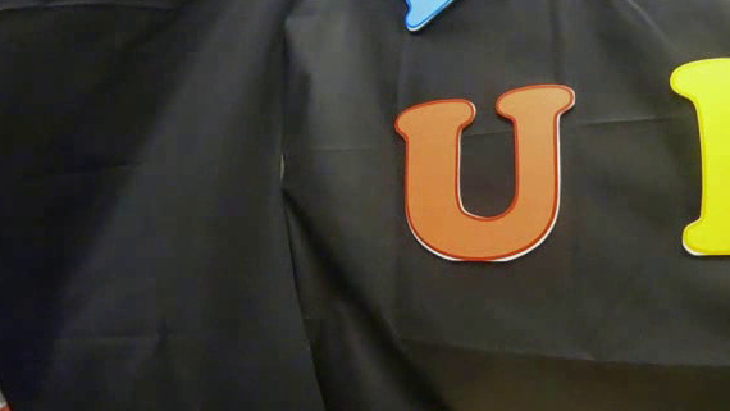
| farther one between point (256, 95) and point (553, 126) | point (256, 95) |
| point (331, 120) distance from viewpoint (cm) | 67.5 |
| point (309, 187) range from camera (cm) | 70.8 |
